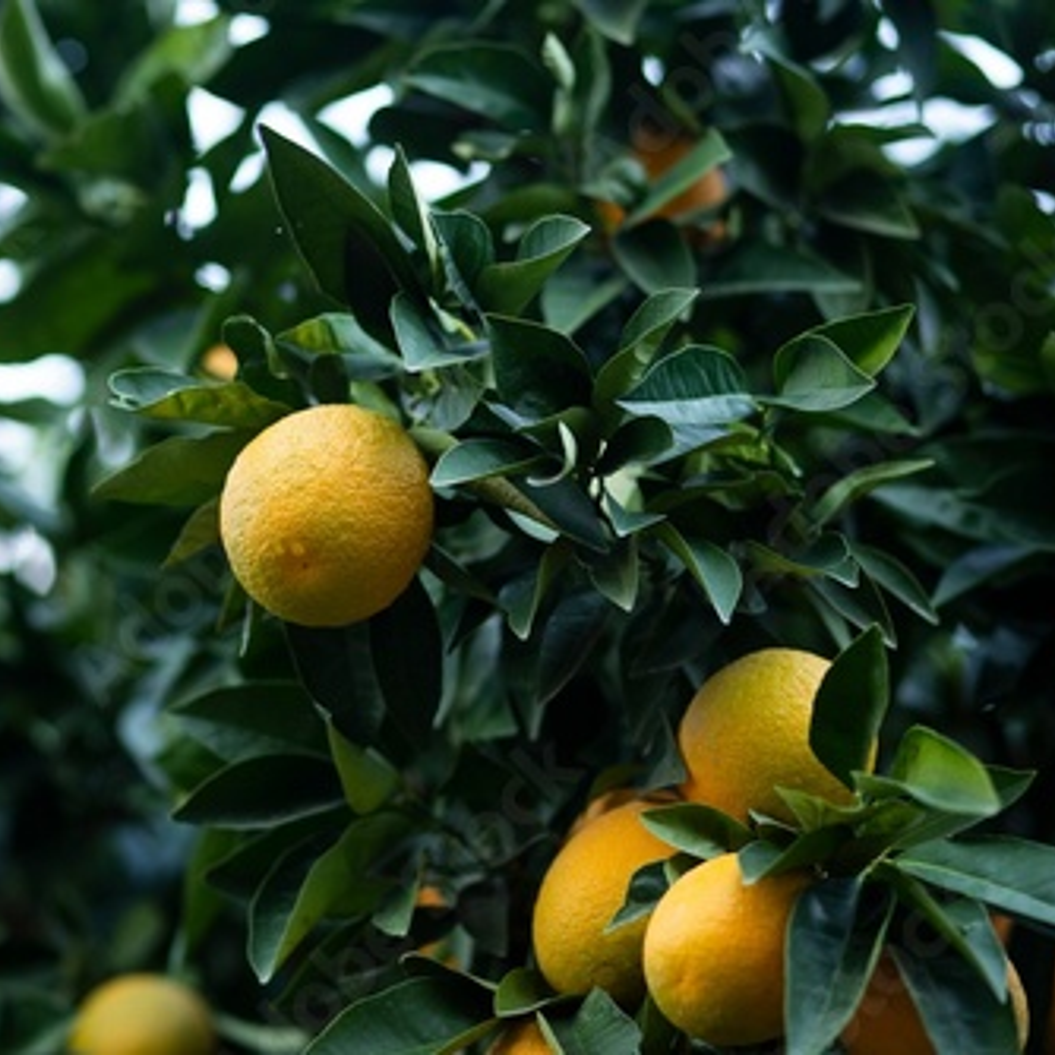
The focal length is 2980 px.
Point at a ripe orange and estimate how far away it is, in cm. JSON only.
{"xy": [326, 516], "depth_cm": 94.4}
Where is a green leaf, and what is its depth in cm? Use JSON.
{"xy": [339, 232], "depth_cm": 101.6}
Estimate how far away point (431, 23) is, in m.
1.289
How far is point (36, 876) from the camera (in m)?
1.516
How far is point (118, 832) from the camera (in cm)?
153.5
